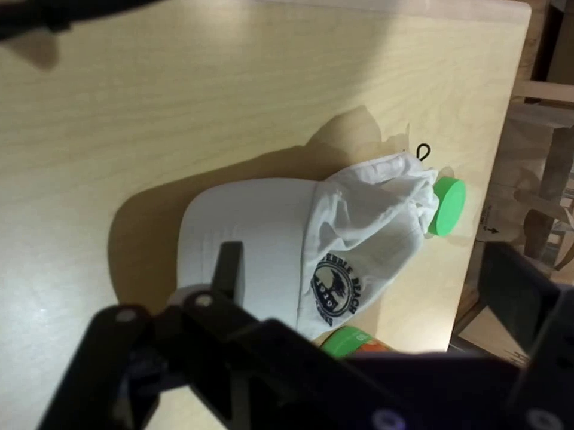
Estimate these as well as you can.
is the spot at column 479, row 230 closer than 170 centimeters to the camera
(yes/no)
yes
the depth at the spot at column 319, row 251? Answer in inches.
About 10.5 inches.
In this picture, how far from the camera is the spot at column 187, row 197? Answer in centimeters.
Roughly 24.7 centimeters from the viewpoint.
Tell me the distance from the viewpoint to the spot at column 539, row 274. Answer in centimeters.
13.4 centimeters.
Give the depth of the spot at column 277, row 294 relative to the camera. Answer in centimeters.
24.6 centimeters or so.
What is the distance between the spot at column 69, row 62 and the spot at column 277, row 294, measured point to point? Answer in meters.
I'd say 0.152 meters.
